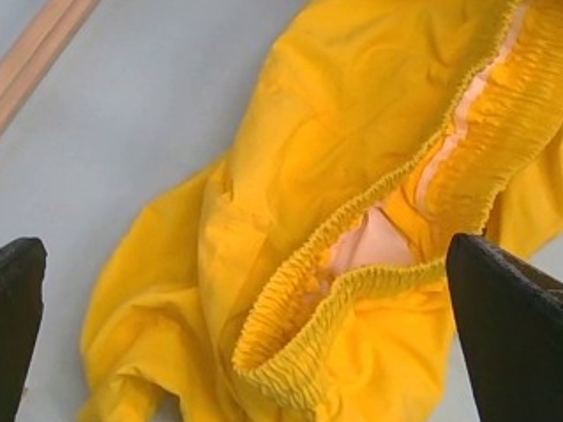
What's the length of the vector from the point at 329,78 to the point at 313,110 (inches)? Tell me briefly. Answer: It comes to 1.0 in.
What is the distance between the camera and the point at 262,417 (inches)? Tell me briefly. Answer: Around 15.9 in.
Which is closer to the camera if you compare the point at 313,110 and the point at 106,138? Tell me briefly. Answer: Looks like the point at 313,110.
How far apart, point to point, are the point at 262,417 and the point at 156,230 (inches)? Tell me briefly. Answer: Approximately 5.4 in.
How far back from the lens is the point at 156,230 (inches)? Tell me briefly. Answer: 17.8 in.
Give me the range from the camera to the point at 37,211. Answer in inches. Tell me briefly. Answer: I'd estimate 19.4 in.
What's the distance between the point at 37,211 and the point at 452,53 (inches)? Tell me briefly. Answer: I get 12.1 in.
